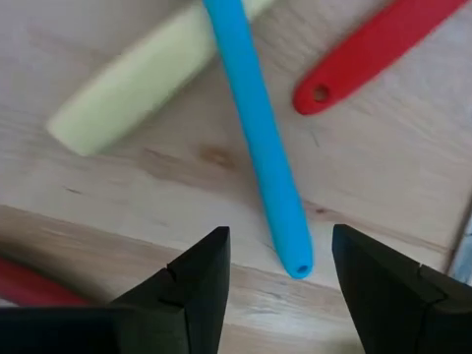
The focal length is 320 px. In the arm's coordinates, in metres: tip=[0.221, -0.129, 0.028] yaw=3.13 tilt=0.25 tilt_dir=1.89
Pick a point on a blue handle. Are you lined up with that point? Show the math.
Blue handle: at (230, 24)
Going straight down, the gripper lands at: (269, 195)
Offset right in the image ~ -0.014 m
Offset up in the image ~ 0.064 m
Image right, in the arm's axes = (cos(yaw), sin(yaw)) = (cos(3.13), sin(3.13)) = (-1.000, 0.012)
Image up, in the arm's axes = (-sin(yaw), cos(yaw)) = (-0.012, -1.000)
Move = offset right * image right + offset up * image up = -0.014 * (-1.000, 0.012) + 0.064 * (-0.012, -1.000) = (0.013, -0.064) m
Target = tip + move = (0.221, -0.129) + (0.013, -0.064) = (0.234, -0.193) m
Distance to move = sqrt(0.013**2 + (-0.064)**2) = 0.065 m
Lined up (within 0.02 m)? 0.065 >= 0.02, so no
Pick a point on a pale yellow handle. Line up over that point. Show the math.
Pale yellow handle: at (145, 77)
Going straight down, the gripper lands at: (269, 195)
Offset right in the image ~ -0.042 m
Offset up in the image ~ 0.048 m
Image right, in the arm's axes = (cos(yaw), sin(yaw)) = (cos(3.13), sin(3.13)) = (-1.000, 0.012)
Image up, in the arm's axes = (-sin(yaw), cos(yaw)) = (-0.012, -1.000)
Move = offset right * image right + offset up * image up = -0.042 * (-1.000, 0.012) + 0.048 * (-0.012, -1.000) = (0.041, -0.049) m
Target = tip + move = (0.221, -0.129) + (0.041, -0.049) = (0.262, -0.178) m
Distance to move = sqrt(0.041**2 + (-0.049)**2) = 0.064 m
Lined up already (within 0.02 m)? 0.064 >= 0.02, so no
